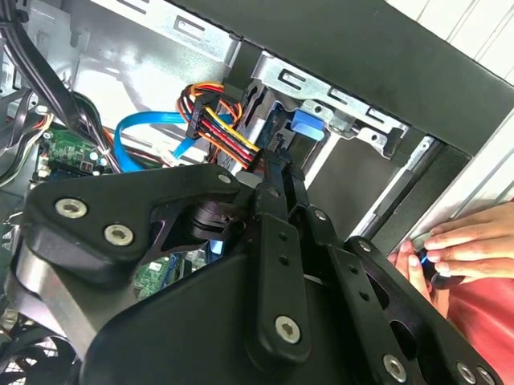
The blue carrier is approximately 1.0 cm in width.
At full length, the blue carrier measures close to 1.7 cm.
